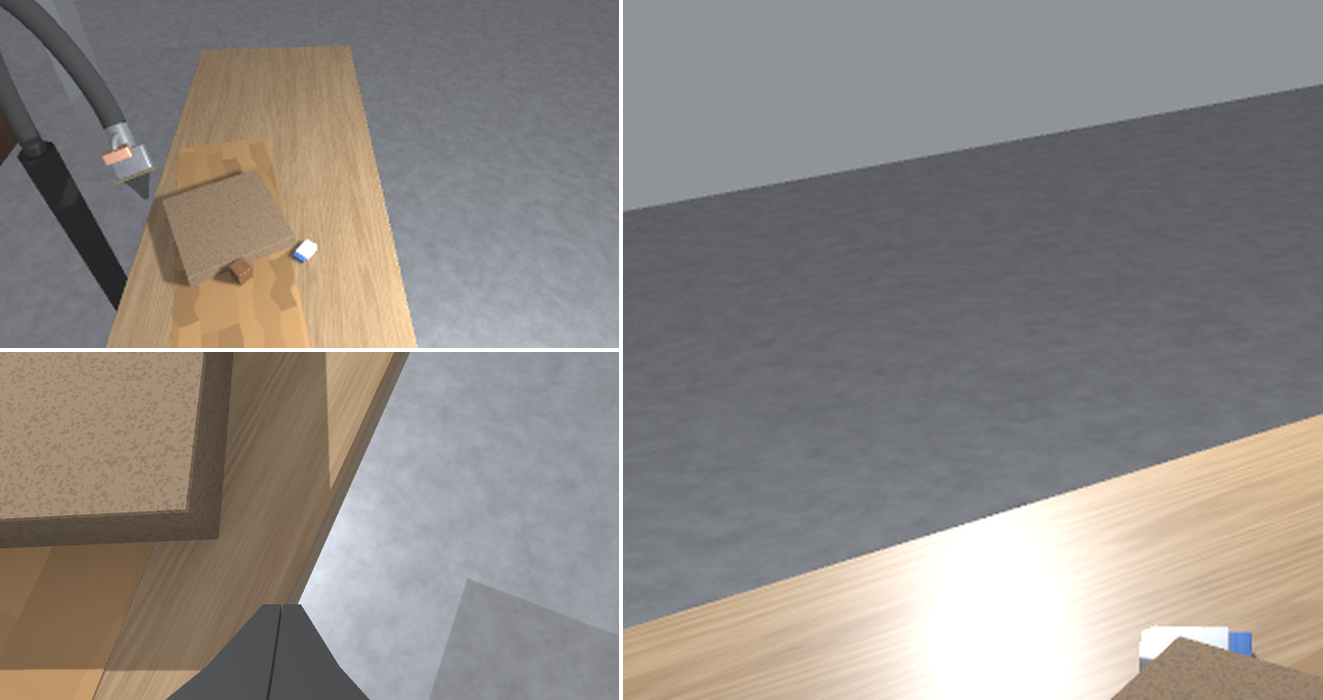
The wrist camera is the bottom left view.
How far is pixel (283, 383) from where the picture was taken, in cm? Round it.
Looks like 17 centimetres.

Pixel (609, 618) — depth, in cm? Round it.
Maybe 83 centimetres.

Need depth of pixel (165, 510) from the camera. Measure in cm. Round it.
Roughly 12 centimetres from the viewpoint.

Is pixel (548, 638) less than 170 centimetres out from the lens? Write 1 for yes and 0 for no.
1

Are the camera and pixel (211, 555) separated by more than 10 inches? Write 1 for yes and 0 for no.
0

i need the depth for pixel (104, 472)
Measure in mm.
It's roughly 129 millimetres from the lens.

